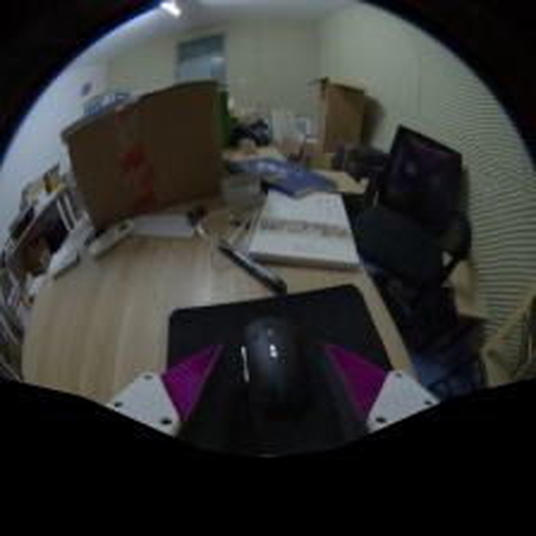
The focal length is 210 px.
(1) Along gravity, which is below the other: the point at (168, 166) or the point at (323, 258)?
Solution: The point at (323, 258)
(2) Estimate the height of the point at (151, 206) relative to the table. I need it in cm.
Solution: 1.7 centimeters
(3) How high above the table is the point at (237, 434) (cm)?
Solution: 0.0 centimeters
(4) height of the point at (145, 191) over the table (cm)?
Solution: 6.2 centimeters
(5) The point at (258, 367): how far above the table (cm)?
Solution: 3.5 centimeters
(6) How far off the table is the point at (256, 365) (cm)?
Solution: 3.4 centimeters
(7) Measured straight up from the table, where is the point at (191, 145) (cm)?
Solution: 14.8 centimeters
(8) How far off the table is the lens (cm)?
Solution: 22.6 centimeters
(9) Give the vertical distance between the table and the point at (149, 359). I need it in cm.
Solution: 0.0 centimeters
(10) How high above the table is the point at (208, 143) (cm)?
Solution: 14.5 centimeters
